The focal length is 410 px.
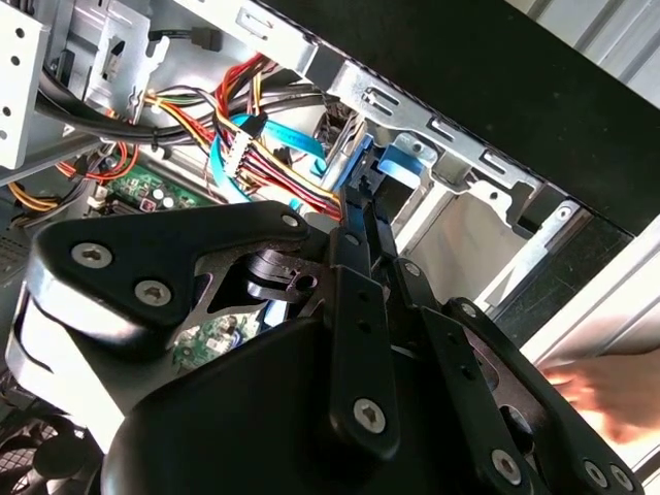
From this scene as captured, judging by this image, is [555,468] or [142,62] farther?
[142,62]

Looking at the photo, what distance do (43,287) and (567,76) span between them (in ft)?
0.477

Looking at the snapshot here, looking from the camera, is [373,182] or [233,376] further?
[373,182]

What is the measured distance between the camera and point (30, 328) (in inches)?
2.82

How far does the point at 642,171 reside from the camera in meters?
0.134

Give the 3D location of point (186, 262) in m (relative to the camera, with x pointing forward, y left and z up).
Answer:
(0.082, 0.029, -0.003)

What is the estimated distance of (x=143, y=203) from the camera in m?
0.318

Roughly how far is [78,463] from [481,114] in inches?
15.34

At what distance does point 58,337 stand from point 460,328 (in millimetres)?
87

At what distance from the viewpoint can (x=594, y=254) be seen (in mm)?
149

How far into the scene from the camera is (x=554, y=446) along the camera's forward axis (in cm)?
8.8

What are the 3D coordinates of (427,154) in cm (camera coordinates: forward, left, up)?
(15.3, -3.7, 3.4)

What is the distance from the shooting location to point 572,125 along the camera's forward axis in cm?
13.0

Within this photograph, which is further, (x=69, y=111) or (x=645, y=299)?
(x=645, y=299)

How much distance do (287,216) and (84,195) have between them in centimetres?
29.2

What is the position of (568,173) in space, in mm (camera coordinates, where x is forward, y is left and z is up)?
(137, -81, 24)

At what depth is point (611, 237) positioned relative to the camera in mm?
145

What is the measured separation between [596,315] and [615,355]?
5.3cm

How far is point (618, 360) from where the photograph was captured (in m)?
0.377

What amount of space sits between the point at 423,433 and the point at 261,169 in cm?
11.5

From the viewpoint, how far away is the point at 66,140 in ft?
0.839

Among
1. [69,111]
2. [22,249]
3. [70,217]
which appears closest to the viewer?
[69,111]

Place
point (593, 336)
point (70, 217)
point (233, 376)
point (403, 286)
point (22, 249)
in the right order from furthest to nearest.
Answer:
point (593, 336)
point (70, 217)
point (22, 249)
point (403, 286)
point (233, 376)
